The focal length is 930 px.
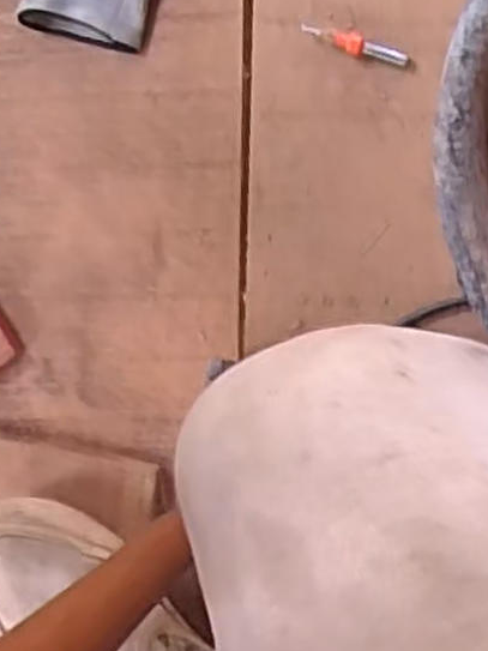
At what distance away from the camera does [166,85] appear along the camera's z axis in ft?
1.978

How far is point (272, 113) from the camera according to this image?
1.931ft

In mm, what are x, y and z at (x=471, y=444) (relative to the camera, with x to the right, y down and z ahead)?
(73, 38, 292)

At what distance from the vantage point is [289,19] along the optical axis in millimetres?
576

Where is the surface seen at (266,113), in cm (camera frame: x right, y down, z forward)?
(1.5, -13.4, 59.0)

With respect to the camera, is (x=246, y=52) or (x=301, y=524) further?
(x=246, y=52)

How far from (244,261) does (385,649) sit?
36.1 centimetres

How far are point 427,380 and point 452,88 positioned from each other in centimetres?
13.3

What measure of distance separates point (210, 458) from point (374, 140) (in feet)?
1.027

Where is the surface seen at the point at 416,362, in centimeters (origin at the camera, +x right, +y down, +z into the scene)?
(6.0, 1.3, 32.1)

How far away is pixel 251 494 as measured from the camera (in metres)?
0.308

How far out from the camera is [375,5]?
56.5cm

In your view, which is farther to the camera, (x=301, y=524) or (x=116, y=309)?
(x=116, y=309)

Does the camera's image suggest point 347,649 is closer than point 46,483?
Yes

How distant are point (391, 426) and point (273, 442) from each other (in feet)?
0.129

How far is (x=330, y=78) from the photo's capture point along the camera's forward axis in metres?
0.577

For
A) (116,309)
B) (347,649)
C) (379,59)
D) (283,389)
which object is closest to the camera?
(347,649)

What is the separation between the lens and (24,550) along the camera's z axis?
60.6cm

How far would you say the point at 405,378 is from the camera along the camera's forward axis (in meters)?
0.310

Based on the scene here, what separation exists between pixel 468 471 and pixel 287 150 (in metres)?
0.344

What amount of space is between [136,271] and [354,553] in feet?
1.213

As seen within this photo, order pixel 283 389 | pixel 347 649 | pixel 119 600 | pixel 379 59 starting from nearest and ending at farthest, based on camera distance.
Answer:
1. pixel 347 649
2. pixel 283 389
3. pixel 119 600
4. pixel 379 59

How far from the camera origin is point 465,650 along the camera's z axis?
10.40 inches
